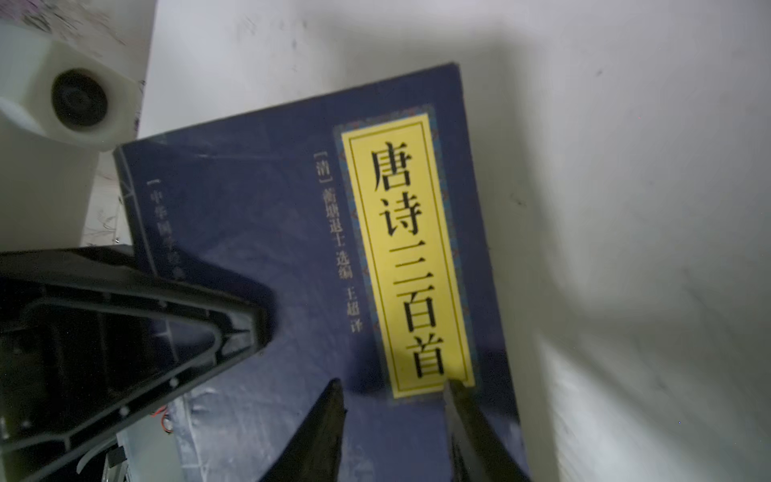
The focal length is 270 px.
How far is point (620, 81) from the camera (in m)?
0.091
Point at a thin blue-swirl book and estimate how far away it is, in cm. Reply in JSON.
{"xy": [309, 206], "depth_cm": 9.5}
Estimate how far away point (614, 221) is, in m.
0.096
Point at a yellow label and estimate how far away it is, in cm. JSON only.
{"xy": [389, 149], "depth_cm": 9.1}
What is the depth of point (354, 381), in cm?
9.7
